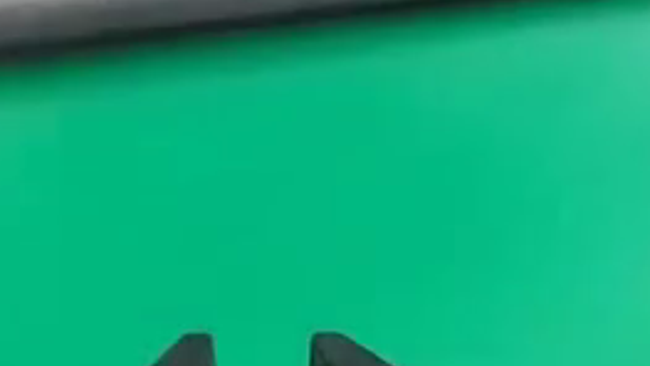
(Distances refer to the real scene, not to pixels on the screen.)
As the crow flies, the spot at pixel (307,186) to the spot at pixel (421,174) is 5.4 centimeters.
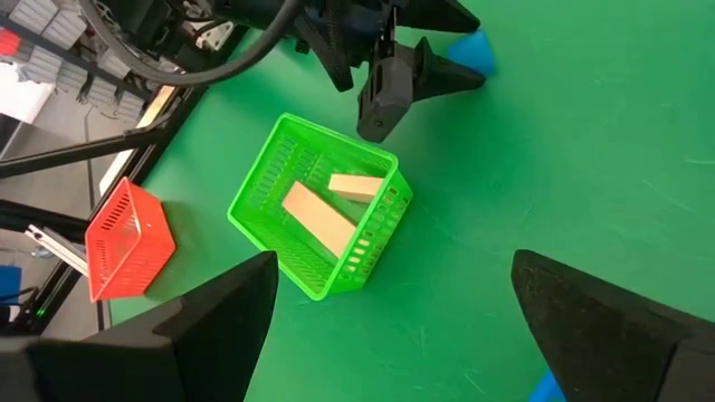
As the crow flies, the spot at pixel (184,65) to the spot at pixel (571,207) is 56.1 centimeters.
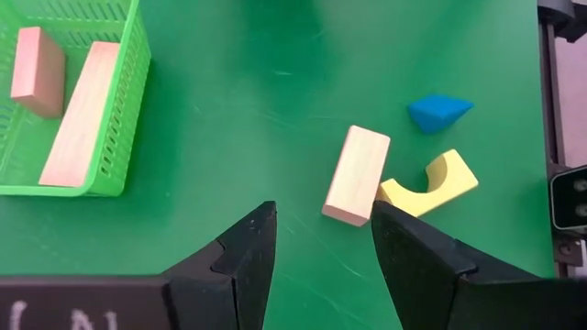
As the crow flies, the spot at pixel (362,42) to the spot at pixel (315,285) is 21.4 centimeters.
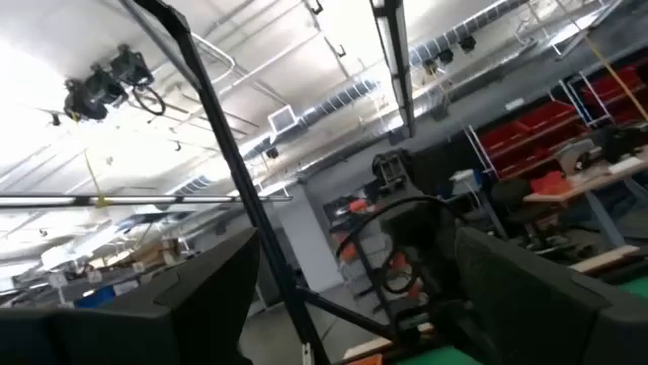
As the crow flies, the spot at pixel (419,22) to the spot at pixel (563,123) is 198.2 centimeters.
